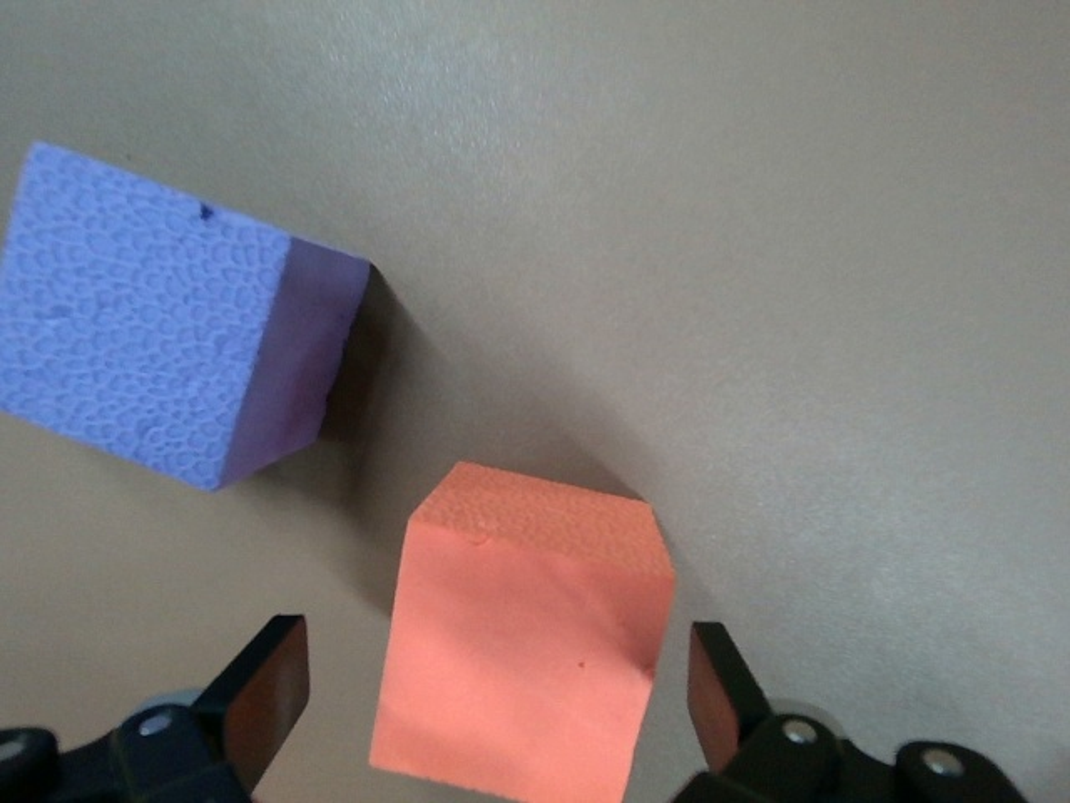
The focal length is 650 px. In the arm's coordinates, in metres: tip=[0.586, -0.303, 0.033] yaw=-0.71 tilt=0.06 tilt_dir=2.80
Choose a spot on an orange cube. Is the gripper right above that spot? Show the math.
Orange cube: pixel (520, 651)
Going straight down, the gripper lands at: (499, 653)
Error right in the picture ≈ 0.007 m
Error up in the picture ≈ 0.010 m
Picture right, in the arm's axes = (cos(yaw), sin(yaw)) = (cos(-0.71), sin(-0.71)) = (0.758, -0.652)
Picture up, in the arm's axes = (-sin(yaw), cos(yaw)) = (0.652, 0.758)
Move = error right · picture right + error up · picture up = 0.007 · (0.758, -0.652) + 0.010 · (0.652, 0.758) = (0.012, 0.003) m
New position = tip + move = (0.586, -0.303) + (0.012, 0.003) = (0.598, -0.300) m
Distance to move = √(0.012² + 0.003²) = 0.012 m
Lined up (within 0.02 m)? 0.012 < 0.02, so yes
